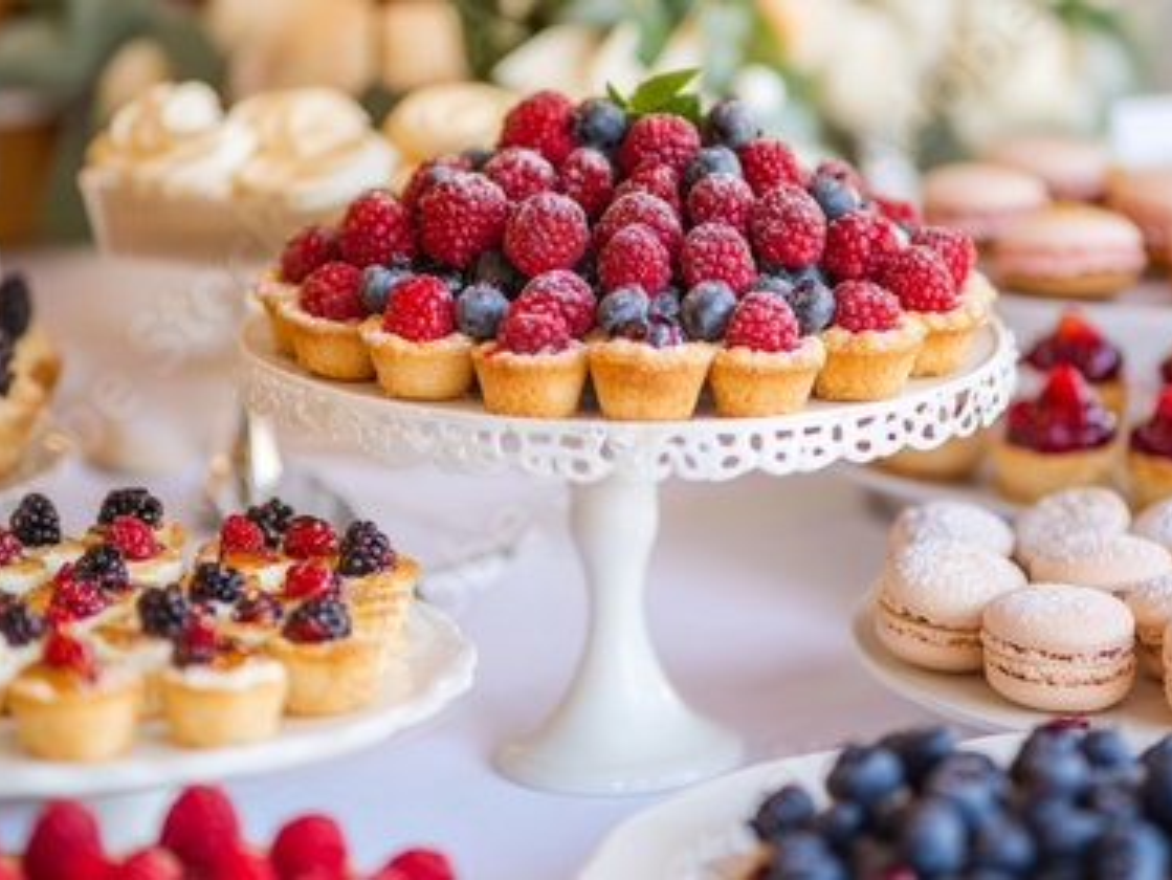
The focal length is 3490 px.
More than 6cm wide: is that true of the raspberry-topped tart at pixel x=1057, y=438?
Nope
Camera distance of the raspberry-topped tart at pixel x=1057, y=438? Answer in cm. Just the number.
132
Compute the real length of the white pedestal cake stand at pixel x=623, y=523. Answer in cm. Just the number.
24
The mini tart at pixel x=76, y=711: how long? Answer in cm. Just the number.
4
